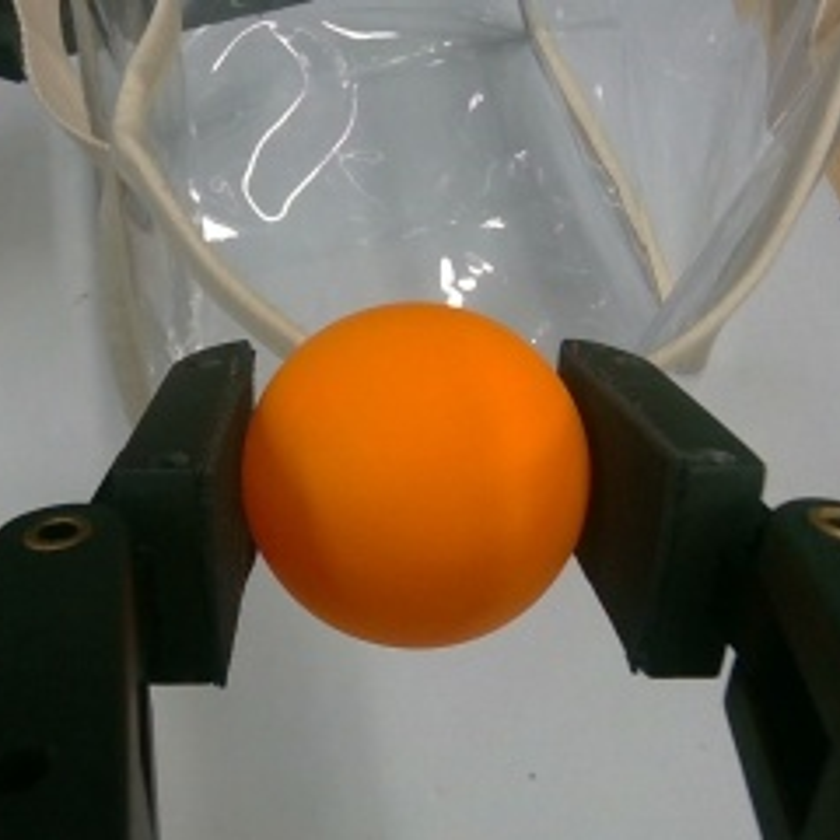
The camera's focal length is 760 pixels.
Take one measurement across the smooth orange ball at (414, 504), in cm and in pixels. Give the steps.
Real size: about 4.2 cm
Edge pixels: (414, 306), (414, 645)
Size in pixels = 645 - 306 = 339 px
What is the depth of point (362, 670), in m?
0.311
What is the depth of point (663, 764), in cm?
29.1
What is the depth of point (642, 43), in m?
0.398
